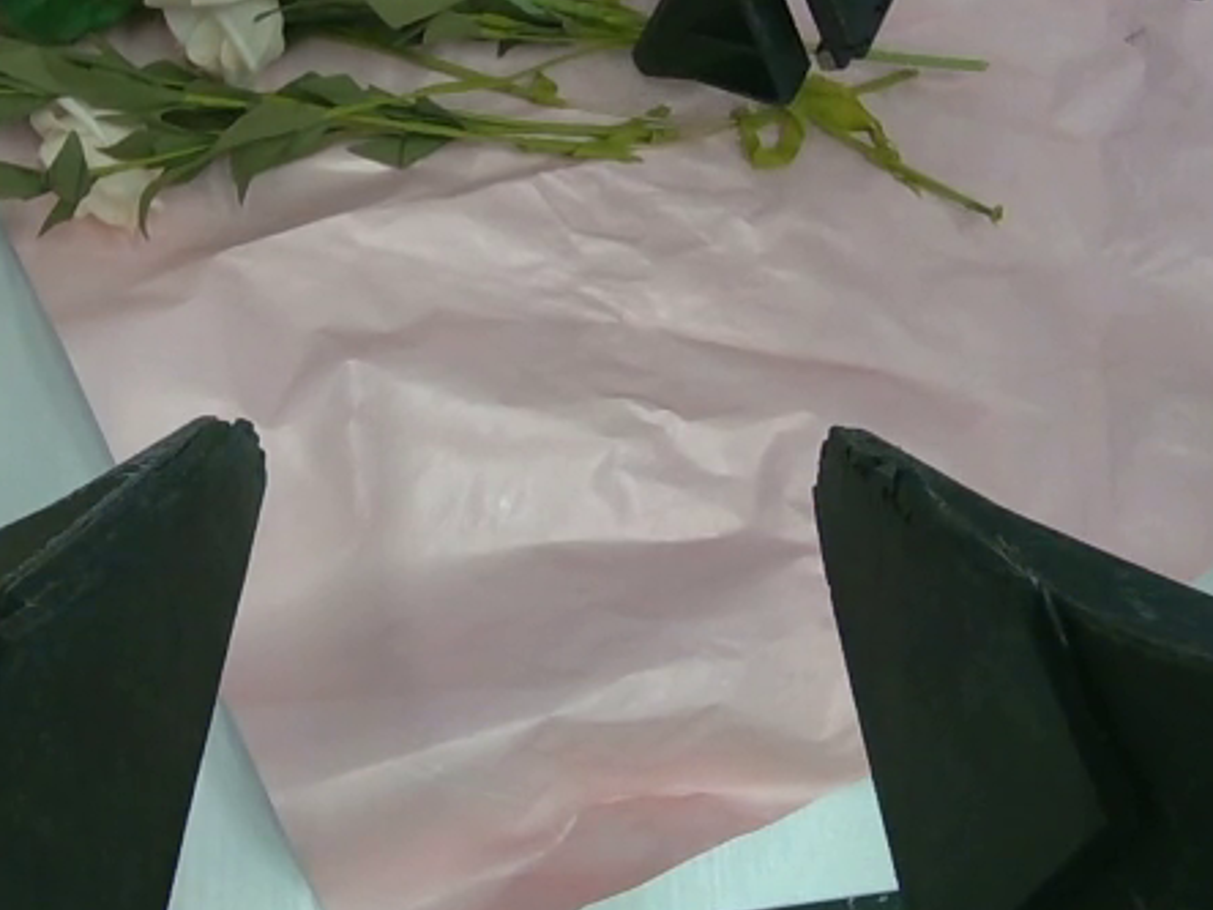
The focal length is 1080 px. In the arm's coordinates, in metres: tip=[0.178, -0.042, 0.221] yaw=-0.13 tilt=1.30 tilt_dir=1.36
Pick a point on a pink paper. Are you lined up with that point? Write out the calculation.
Pink paper: pixel (539, 668)
Going straight down, the gripper lands at: (351, 628)
Offset right in the image ≈ 0.059 m
Offset up in the image ≈ -0.010 m
Image right, in the arm's axes = (cos(yaw), sin(yaw)) = (cos(-0.13), sin(-0.13)) = (0.992, -0.130)
Image up, in the arm's axes = (-sin(yaw), cos(yaw)) = (0.130, 0.992)
Move = offset right * image right + offset up * image up = 0.059 * (0.992, -0.130) + (-0.010) * (0.130, 0.992) = (0.057, -0.018) m
New position = tip + move = (0.178, -0.042) + (0.057, -0.018) = (0.235, -0.060) m
Distance to move = sqrt(0.057^2 + (-0.018)^2) = 0.060 m
Lined up (within 0.02 m)? 0.060 >= 0.02, so no
